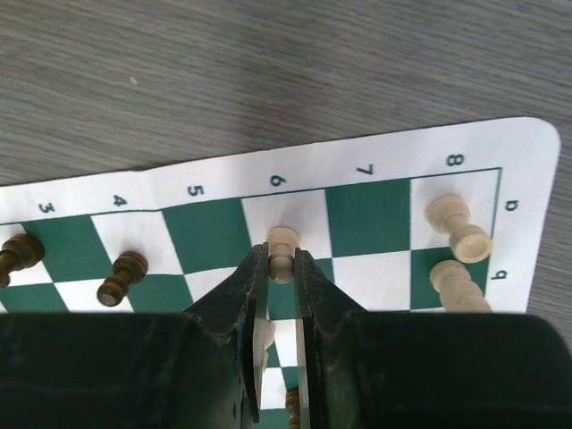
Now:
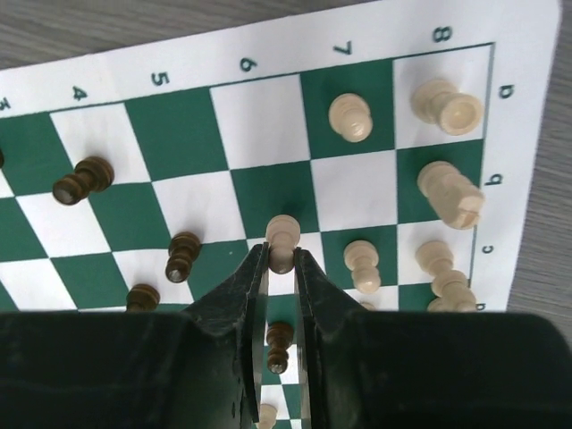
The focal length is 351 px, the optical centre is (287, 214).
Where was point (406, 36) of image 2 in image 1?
[423, 160]
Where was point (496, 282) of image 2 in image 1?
hidden
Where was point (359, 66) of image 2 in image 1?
[380, 184]
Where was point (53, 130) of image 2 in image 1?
[93, 229]
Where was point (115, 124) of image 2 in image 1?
[152, 227]
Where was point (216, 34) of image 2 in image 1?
[249, 156]
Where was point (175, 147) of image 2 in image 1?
[207, 245]
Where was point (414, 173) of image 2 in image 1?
[426, 269]
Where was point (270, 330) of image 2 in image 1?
[289, 397]
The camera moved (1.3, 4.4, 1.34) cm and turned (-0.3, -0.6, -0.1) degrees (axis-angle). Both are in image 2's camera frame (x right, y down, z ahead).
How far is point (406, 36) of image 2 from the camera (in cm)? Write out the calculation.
Match in image 1: (423, 160)
Lens distortion: small
Without the rotation = (423, 160) rotated by (0.3, 0.6, 0.1) degrees = (427, 158)
Parallax in y = 158 - 36 = 122 px
Pixels from centre = 158 - 214 = -56 px
Depth = (focal length * move down - pixels from centre * move ahead) / parallax = (351 * 4.4 - (-56) * 1.34) / 122 = (1544.4 - (-75.04)) / 122 = 1619.44 / 122 = 13.3 cm
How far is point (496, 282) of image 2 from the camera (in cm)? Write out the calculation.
Match in image 1: hidden, so can't triangulate
Depth: about 18.0 cm
